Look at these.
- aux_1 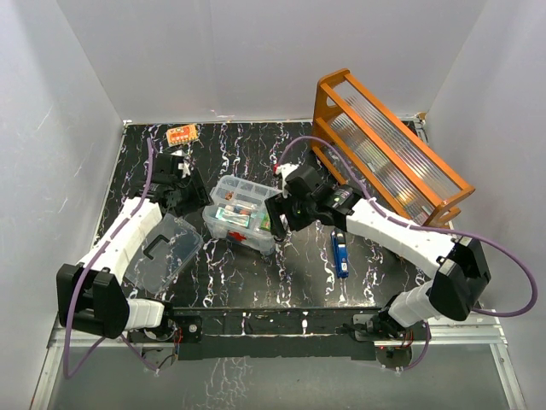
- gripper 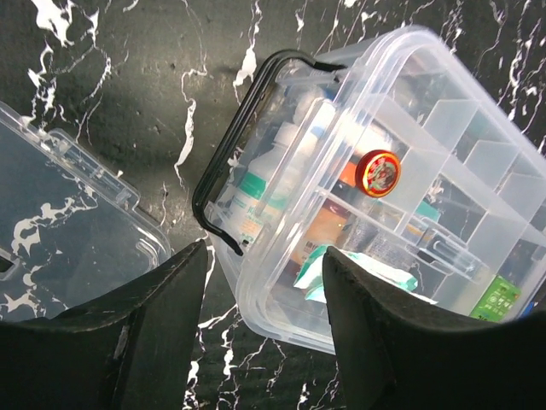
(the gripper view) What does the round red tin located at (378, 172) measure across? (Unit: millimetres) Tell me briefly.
Somewhere near 25 mm.

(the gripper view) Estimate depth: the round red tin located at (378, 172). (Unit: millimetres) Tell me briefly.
Approximately 177 mm.

